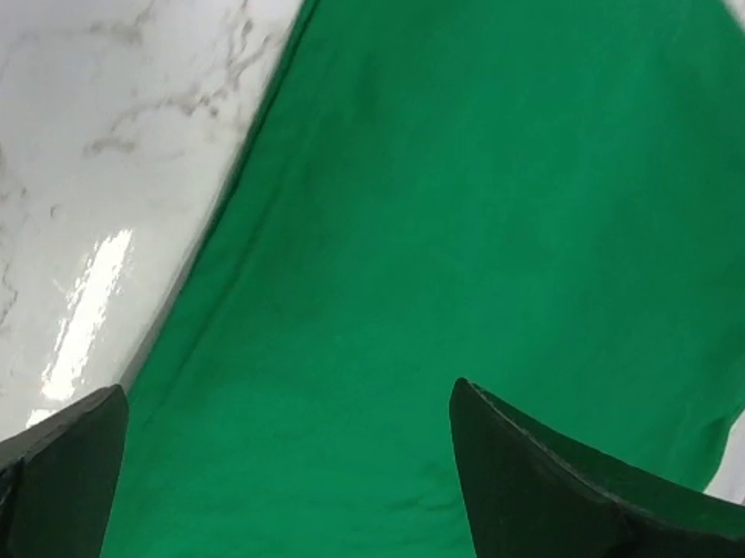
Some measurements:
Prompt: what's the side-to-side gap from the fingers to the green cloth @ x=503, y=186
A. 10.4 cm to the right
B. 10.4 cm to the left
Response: A

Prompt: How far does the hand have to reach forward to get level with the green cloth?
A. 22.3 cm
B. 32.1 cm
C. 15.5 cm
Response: C

